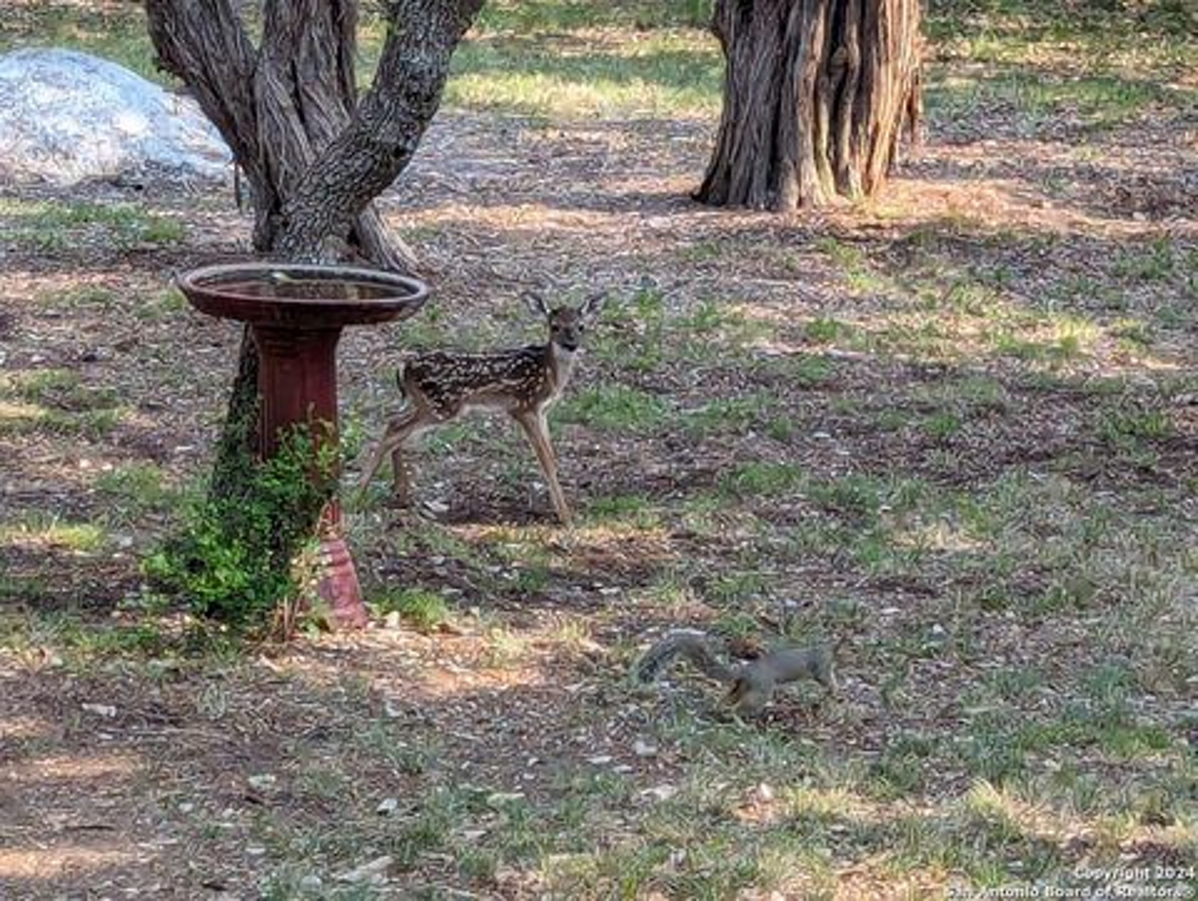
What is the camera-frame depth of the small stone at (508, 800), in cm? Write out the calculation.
Edge pixels: (487, 798), (523, 798)
True size across the view ≈ 9.9 cm
Size in pixels = 523 − 487 = 36 px
Focal length ≈ 4500 px
Distance = focal length × true size ÷ size in pixels = 4500 × 9.9 ÷ 36 = 1237.5 cm
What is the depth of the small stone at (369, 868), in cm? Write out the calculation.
Edge pixels: (339, 881), (392, 858)
True size across the view ≈ 14.2 cm
Size in pixels = √((392 − 339)² + (881 − 858)²) = 58 px
Distance = focal length × true size ÷ size in pixels = 4500 × 14.2 ÷ 58 = 1101.7 cm
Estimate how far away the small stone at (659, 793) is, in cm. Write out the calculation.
Edge pixels: (643, 798), (677, 788)
True size across the view ≈ 9.5 cm
Size in pixels = √((677 − 643)² + (798 − 788)²) = 35 px
Distance = focal length × true size ÷ size in pixels = 4500 × 9.5 ÷ 35 = 1221.4 cm
